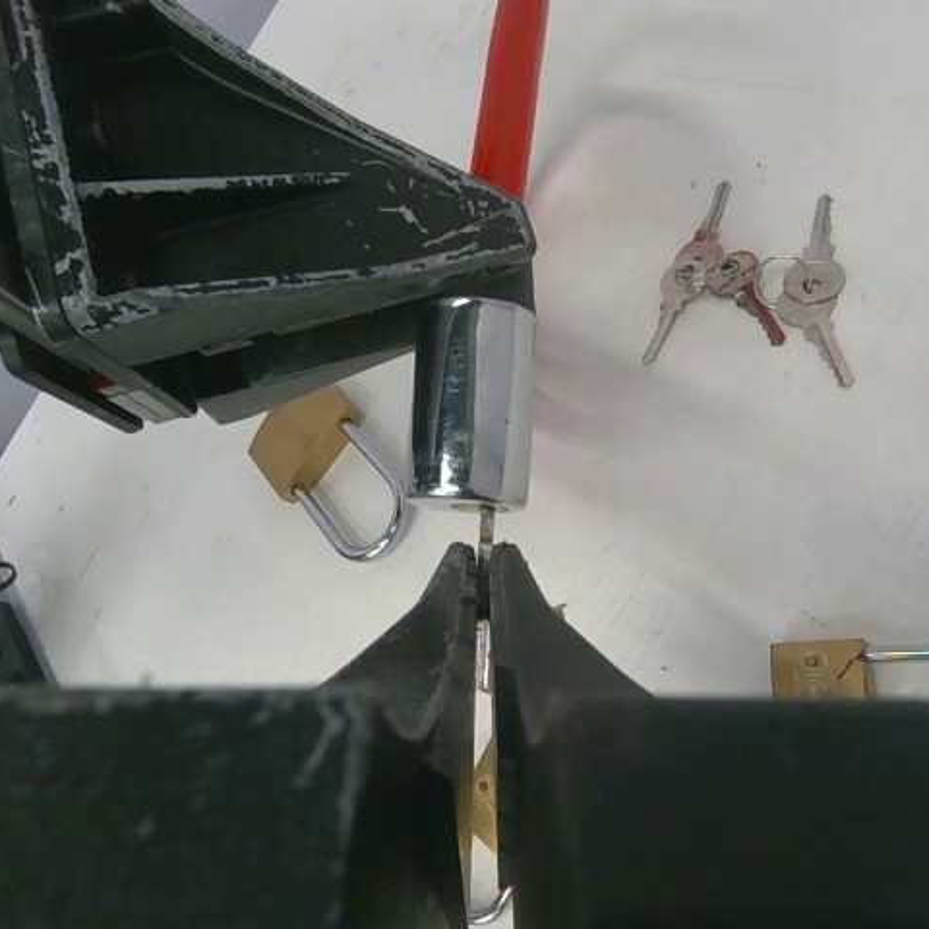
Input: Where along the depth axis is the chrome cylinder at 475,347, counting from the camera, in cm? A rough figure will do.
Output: 15 centimetres
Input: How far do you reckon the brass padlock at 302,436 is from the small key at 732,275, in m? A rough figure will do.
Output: 0.21 metres
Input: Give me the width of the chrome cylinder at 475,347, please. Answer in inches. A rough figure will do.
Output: 1 inch
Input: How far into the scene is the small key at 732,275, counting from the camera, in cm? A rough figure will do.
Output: 28 centimetres
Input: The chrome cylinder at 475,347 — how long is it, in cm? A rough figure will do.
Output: 4 centimetres
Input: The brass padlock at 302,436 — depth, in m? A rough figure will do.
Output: 0.37 metres
